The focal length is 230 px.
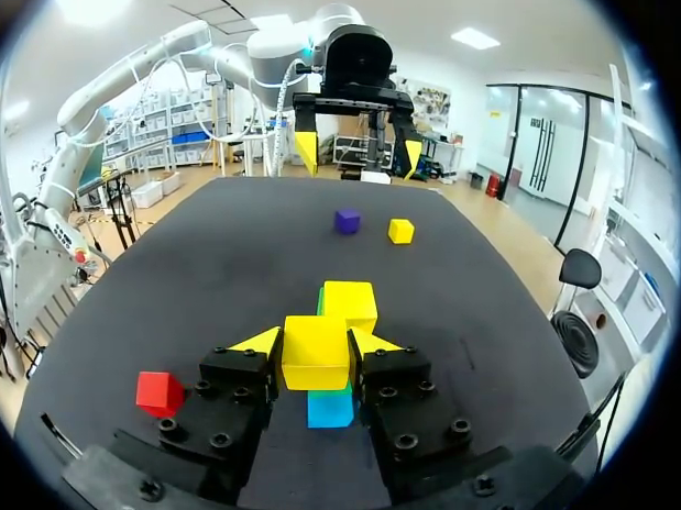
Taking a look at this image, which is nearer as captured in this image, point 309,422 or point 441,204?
point 309,422

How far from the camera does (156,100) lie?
2698mm

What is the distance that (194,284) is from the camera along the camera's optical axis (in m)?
0.24

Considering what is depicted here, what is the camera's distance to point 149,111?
2.77m

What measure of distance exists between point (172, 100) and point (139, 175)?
159.8 centimetres

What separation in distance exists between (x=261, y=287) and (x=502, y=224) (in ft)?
10.31

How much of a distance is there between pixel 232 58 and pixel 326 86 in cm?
33.9

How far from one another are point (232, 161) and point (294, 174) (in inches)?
50.87

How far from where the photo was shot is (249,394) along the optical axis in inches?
2.38

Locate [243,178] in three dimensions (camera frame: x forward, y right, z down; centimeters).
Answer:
(58.9, -27.0, -21.5)

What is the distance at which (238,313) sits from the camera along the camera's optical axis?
21.9 centimetres

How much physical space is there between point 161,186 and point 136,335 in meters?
3.06

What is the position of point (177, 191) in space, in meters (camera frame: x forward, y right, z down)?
(2.493, -2.180, -0.843)

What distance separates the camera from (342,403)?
0.13 meters

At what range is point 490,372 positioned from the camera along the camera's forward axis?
177 millimetres

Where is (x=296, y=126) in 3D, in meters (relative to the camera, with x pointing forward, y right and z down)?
(0.192, -0.040, -0.120)

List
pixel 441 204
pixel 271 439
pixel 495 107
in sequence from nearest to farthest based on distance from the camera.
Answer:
pixel 271 439
pixel 441 204
pixel 495 107

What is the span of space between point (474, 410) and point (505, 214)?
361.3 centimetres

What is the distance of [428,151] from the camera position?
12.146 feet

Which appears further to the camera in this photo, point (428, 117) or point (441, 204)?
point (428, 117)

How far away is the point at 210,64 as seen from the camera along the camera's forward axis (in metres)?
0.36

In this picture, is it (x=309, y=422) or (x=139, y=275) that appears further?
(x=139, y=275)

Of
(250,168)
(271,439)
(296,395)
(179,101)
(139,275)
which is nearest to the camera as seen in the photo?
(271,439)
